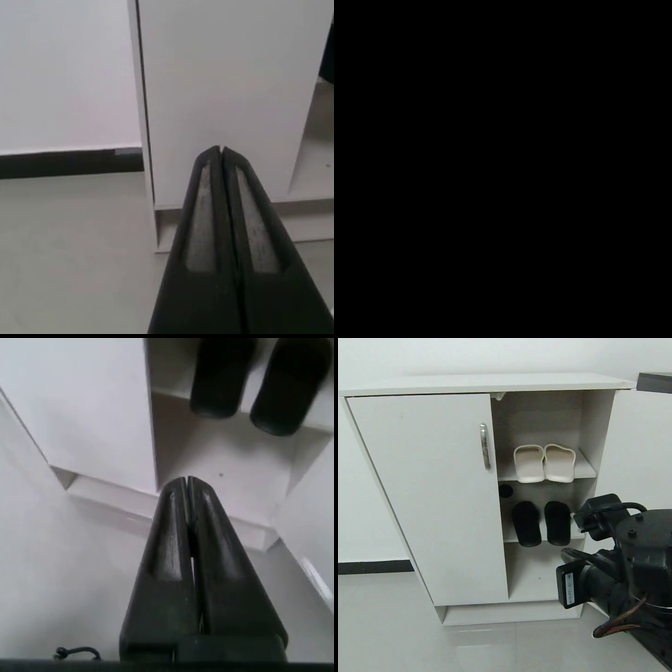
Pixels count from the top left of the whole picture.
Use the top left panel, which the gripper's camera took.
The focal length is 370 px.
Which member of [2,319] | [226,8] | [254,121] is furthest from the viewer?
[2,319]

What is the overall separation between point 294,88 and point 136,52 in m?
0.23

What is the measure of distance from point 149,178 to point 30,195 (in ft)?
1.45

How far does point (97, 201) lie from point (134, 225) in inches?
4.65

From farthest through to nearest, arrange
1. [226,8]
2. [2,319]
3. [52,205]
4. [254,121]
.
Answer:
[52,205] → [2,319] → [254,121] → [226,8]

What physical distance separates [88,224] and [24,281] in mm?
176

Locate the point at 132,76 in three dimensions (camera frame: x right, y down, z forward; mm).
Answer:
(-74, -194, 807)

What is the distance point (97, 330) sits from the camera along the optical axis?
671mm

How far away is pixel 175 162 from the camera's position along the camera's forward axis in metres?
0.59

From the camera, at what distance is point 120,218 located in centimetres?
85.3

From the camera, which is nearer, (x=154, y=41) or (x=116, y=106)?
(x=154, y=41)

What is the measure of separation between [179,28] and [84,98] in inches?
17.24

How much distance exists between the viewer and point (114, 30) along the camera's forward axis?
74.3 cm

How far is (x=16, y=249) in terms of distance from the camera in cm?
80.6

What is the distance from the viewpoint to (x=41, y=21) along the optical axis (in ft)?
2.39

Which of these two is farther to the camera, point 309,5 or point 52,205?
point 52,205

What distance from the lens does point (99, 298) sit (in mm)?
715

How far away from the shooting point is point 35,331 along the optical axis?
0.68 meters

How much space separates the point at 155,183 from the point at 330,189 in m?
0.35

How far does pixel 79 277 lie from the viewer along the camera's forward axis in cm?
75.0

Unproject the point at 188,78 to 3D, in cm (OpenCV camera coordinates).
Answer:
(2.9, -11.8, 49.3)

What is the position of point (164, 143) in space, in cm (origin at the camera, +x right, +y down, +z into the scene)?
(-0.3, -3.5, 56.0)

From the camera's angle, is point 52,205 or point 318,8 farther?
point 52,205
